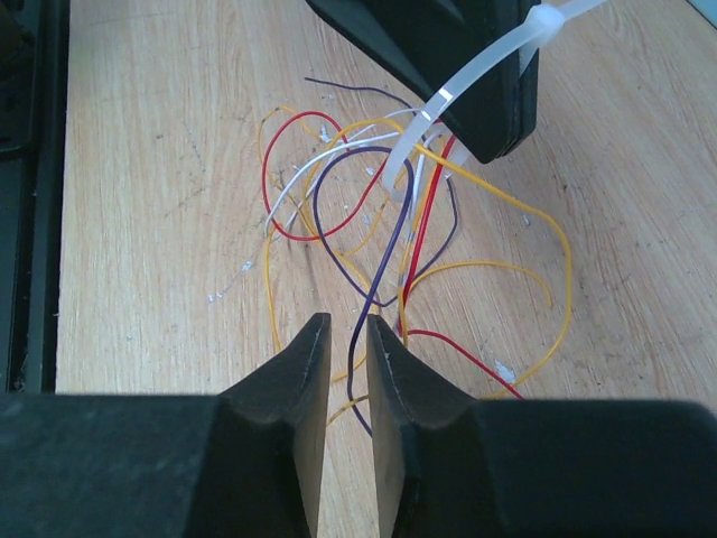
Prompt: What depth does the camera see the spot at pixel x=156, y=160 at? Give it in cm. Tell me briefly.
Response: The spot at pixel x=156, y=160 has a depth from the camera of 30.9 cm.

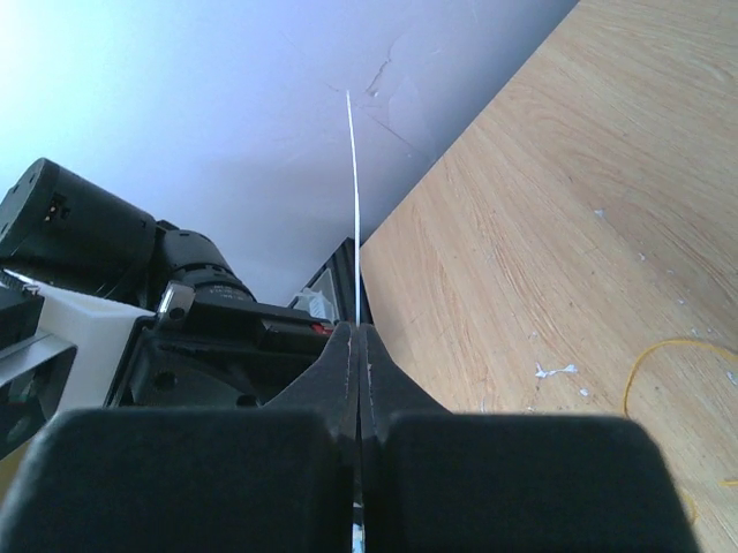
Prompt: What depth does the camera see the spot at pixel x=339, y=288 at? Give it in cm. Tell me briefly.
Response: The spot at pixel x=339, y=288 has a depth from the camera of 77.4 cm.

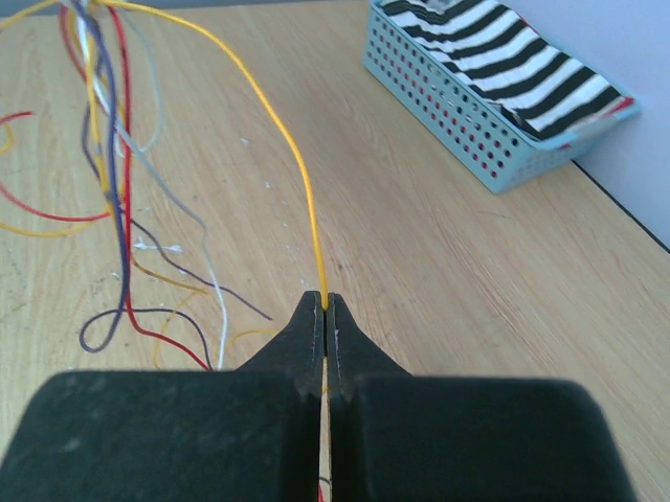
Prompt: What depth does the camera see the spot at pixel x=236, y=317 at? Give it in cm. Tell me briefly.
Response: The spot at pixel x=236, y=317 has a depth from the camera of 32.9 cm.

